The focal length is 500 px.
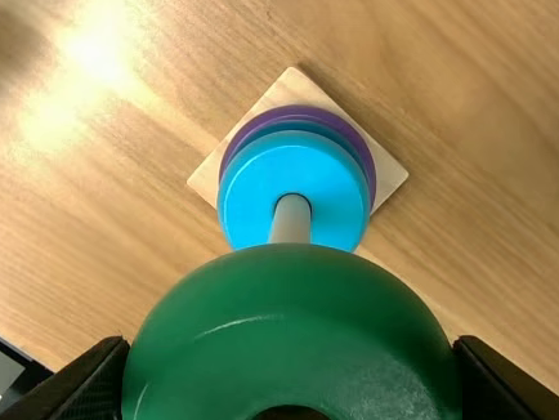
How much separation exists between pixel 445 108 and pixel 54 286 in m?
0.251

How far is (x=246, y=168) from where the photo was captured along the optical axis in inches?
7.85

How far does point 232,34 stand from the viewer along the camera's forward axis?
0.258m

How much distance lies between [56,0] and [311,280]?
24.8 cm

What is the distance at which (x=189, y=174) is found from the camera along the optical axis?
283mm

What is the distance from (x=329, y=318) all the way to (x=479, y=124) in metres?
0.227

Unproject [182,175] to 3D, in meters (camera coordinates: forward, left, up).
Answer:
(0.283, 0.055, 0.020)

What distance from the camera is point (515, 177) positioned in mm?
275

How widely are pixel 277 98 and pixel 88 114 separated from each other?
0.108 m

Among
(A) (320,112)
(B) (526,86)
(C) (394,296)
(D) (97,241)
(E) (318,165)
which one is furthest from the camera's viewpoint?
(D) (97,241)

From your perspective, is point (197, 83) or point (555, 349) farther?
point (555, 349)

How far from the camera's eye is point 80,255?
301 mm

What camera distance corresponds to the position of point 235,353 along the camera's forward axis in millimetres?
75

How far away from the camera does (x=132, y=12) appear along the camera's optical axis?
0.844 feet

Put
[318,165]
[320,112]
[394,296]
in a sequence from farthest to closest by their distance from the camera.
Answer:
1. [320,112]
2. [318,165]
3. [394,296]

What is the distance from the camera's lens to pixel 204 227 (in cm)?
29.2

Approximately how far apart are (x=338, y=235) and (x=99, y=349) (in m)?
0.134

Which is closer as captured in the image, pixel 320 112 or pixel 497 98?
pixel 320 112

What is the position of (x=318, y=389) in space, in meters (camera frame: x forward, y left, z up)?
(0.077, -0.006, -0.027)

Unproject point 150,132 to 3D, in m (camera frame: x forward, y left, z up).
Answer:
(0.276, 0.071, 0.043)

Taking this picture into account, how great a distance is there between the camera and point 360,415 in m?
0.079

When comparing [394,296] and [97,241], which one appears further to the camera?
[97,241]

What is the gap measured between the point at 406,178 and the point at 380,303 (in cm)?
20.9
